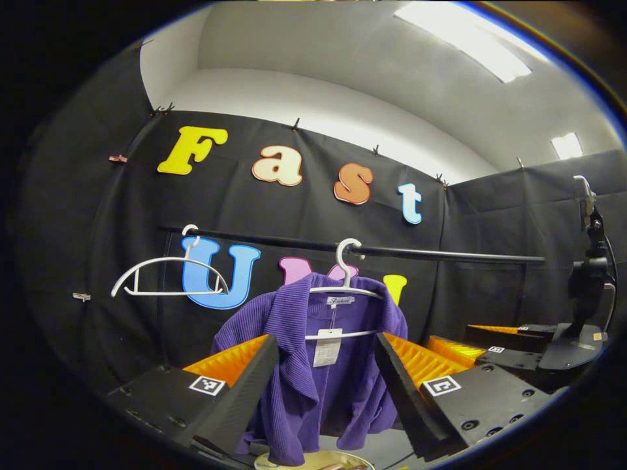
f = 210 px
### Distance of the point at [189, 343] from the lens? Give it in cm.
63.7

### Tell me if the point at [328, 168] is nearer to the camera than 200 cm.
Yes.

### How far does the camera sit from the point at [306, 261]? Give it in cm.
83.5

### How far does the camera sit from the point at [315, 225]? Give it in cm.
90.7

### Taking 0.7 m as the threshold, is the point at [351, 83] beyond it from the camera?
Yes.

